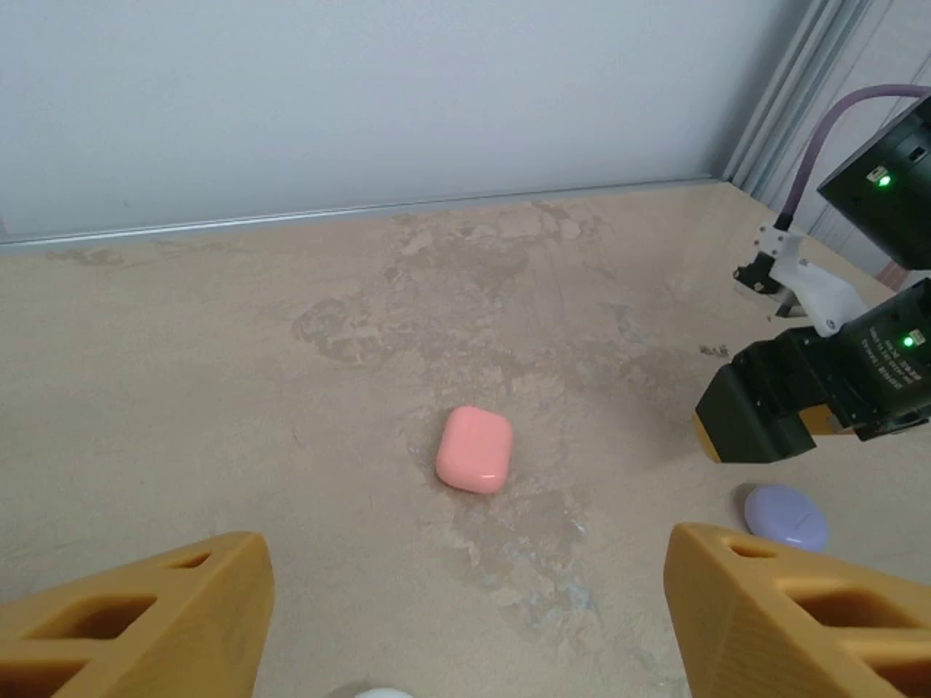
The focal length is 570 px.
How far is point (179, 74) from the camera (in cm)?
50.2
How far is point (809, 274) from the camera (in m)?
0.351
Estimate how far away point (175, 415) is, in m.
0.355
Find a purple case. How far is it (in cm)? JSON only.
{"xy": [786, 515], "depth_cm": 35.6}
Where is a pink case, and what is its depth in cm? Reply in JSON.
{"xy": [474, 448], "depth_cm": 35.2}
